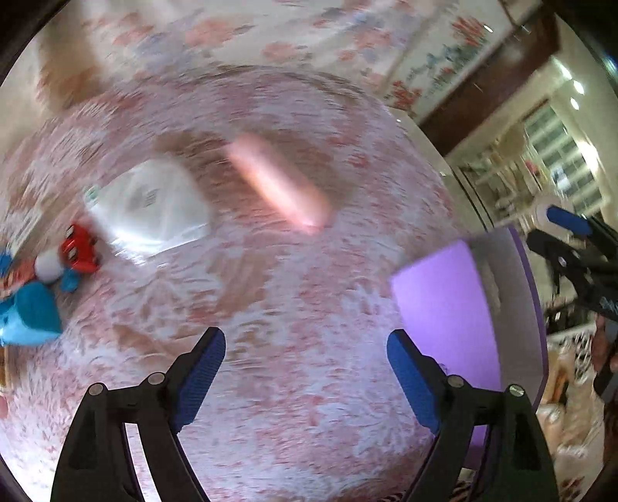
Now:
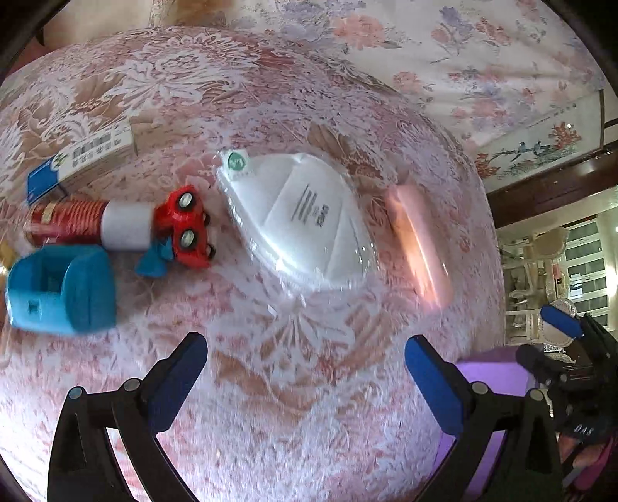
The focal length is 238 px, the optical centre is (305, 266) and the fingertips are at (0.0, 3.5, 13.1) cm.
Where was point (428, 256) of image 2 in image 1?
[281, 184]
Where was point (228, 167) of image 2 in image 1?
[90, 199]
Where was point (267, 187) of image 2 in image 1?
[112, 199]
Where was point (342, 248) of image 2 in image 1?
[171, 214]
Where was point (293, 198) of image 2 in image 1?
[128, 197]
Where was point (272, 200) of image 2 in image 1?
[115, 206]
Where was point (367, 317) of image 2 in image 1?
[230, 261]
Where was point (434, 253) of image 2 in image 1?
[288, 178]
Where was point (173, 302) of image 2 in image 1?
[86, 301]
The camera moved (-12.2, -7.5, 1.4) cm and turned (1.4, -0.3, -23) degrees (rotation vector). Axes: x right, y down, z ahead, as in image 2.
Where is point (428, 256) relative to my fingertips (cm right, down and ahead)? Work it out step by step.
Match in image 1: (281, 184)
Lens distortion: too large to triangulate
Depth ~ 22.4 cm
Right of the camera ~ 12.8 cm
Down from the camera ~ -1.0 cm
Offset = (right, down, depth) - fingertips = (12.8, -1.0, 22.4) - (0.0, 3.5, 13.1) = (12.8, -4.5, 9.3) cm
Between the fingers? no
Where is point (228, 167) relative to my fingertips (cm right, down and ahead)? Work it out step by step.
Match in image 1: (90, 199)
Lens distortion: too large to triangulate
Depth ~ 14.9 cm
Right of the camera ~ -5.3 cm
Down from the camera ~ -6.9 cm
Offset = (right, down, depth) - fingertips = (-5.3, -6.9, 14.9) - (0.0, 3.5, 13.1) = (-5.3, -10.4, 1.8) cm
Between the fingers? no
